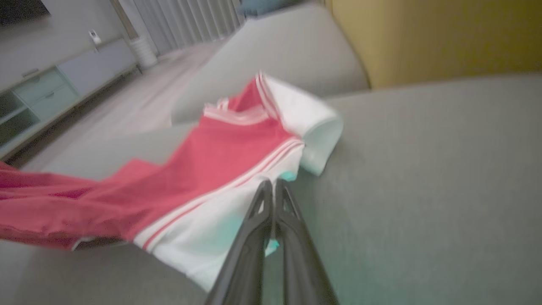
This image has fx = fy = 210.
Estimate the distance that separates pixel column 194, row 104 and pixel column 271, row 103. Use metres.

0.404 m

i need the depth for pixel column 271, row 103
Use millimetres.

248 mm

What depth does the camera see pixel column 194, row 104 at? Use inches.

22.7 in

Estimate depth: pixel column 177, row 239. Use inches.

5.6 in

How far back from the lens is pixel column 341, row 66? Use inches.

20.0 in

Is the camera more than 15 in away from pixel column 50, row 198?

no

